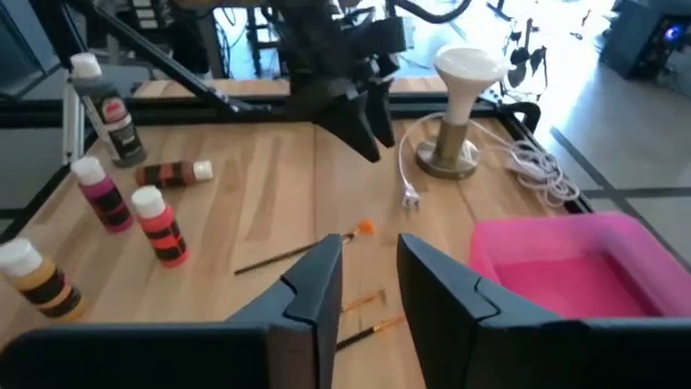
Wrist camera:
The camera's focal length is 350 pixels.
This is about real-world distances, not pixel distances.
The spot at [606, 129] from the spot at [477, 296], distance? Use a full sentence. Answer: Taking depth into account, the spot at [606, 129] and the spot at [477, 296] are 2.80 m apart.
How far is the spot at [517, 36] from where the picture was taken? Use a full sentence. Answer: The distance between the lens and the spot at [517, 36] is 2.27 m.
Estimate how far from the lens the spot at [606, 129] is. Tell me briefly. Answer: The camera depth at the spot at [606, 129] is 2.26 m.
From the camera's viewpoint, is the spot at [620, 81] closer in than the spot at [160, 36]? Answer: Nope.
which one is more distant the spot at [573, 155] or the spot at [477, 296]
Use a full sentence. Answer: Out of the spot at [573, 155] and the spot at [477, 296], the one further from the camera is the spot at [573, 155].
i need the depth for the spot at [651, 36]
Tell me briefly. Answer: The camera depth at the spot at [651, 36] is 2.62 m.
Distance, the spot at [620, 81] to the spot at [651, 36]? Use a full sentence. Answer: The actual distance between the spot at [620, 81] and the spot at [651, 36] is close to 0.35 m.
